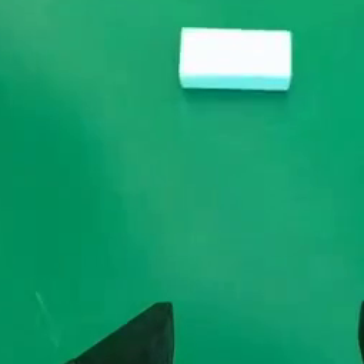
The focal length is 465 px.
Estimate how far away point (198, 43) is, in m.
0.247
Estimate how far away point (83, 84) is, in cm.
26.1
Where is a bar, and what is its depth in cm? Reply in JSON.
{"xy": [236, 57], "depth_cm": 24.6}
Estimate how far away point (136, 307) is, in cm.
24.0
